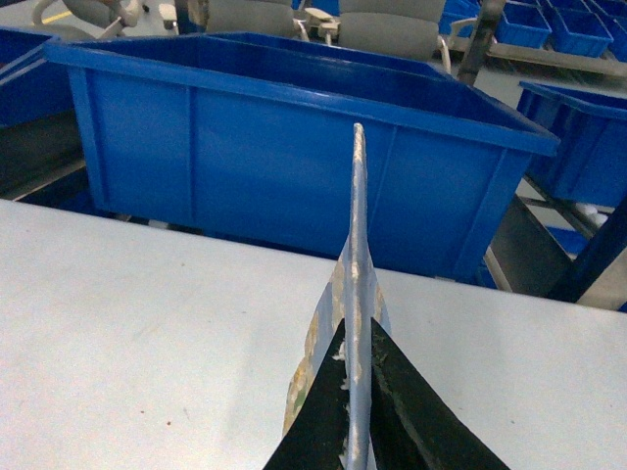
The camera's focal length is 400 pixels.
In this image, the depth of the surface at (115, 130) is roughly 38.2 cm.
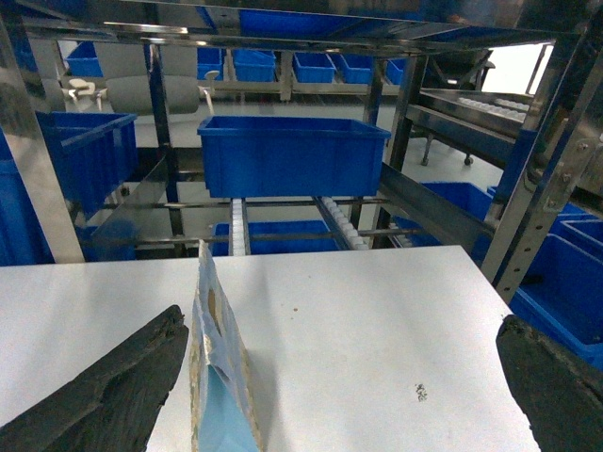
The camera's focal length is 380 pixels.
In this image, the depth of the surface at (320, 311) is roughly 46.6 cm.
